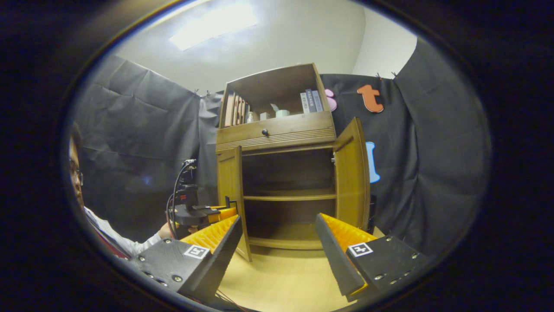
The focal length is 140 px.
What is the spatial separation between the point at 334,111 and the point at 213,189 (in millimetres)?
1187

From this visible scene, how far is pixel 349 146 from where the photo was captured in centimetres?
30.9

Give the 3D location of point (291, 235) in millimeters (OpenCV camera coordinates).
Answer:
(81, 505, 694)

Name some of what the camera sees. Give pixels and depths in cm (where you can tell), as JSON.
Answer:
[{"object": "bright ceiling light", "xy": [214, 26]}, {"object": "pale ceiling", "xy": [281, 39]}, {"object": "floor", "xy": [281, 281]}, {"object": "shoe cabinet", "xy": [277, 130], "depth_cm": 59.1}, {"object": "white wall", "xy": [381, 47]}]

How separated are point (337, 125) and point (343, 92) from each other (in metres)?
0.35

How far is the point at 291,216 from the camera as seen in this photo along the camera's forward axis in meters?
0.94

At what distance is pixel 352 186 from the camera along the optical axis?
0.991 ft

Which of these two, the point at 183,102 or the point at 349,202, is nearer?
the point at 349,202

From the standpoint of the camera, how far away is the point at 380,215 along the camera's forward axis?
2.390 ft

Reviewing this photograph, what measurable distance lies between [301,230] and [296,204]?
0.22m

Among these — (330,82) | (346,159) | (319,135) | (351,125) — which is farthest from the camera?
(330,82)

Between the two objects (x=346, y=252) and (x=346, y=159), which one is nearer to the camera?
(x=346, y=252)

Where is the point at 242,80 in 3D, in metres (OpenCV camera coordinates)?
(-0.246, -0.623, 0.798)

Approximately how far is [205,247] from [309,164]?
0.89 meters

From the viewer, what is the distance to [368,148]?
834 millimetres

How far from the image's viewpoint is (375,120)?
2.708 feet

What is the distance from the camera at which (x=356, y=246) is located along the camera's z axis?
0.06 m

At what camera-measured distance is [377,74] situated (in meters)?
0.85
